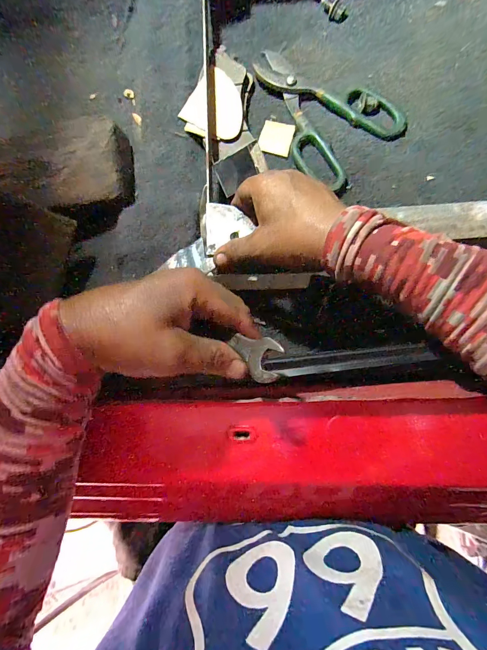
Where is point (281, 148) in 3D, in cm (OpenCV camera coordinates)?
(4.7, -21.6, 39.3)

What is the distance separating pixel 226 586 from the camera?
0.218 metres

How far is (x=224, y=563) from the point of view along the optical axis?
242 mm

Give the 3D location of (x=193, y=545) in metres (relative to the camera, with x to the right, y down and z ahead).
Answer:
(-0.043, 0.189, 0.276)

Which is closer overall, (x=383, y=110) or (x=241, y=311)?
(x=241, y=311)

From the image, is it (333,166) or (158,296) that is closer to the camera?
(158,296)

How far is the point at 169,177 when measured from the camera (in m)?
0.370

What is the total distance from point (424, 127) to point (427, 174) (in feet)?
0.192

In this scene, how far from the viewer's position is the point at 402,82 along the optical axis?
388 millimetres

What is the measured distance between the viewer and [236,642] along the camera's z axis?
17.8cm

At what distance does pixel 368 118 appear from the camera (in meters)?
0.383

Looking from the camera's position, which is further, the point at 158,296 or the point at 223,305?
the point at 223,305

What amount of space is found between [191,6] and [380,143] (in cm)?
28.6

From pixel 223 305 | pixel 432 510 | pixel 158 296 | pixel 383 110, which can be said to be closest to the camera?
pixel 158 296

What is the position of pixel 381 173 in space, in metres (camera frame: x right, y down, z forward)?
(0.166, -0.182, 0.385)

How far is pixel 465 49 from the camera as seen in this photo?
38.5 centimetres

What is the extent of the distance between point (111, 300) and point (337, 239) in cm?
15.5

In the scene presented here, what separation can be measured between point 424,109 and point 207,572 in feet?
1.706

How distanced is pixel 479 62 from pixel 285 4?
0.254 m

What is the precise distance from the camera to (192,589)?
0.220m

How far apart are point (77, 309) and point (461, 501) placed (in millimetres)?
325

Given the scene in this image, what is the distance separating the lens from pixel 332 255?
22.5 cm

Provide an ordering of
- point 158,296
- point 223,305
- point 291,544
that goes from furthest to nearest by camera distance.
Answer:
point 291,544, point 223,305, point 158,296
